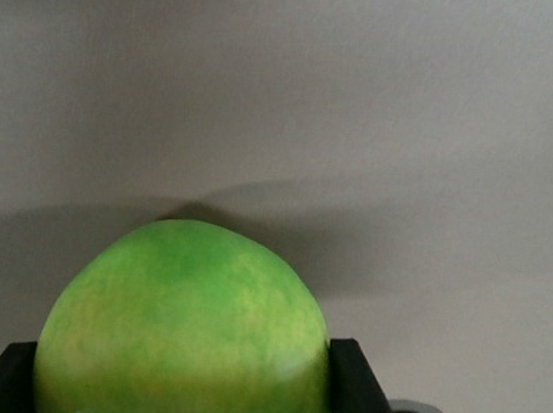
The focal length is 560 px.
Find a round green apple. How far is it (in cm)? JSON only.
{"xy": [183, 353], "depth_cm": 12.7}
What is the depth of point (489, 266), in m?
0.18
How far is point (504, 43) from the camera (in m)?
0.15
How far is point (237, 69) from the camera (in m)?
0.15
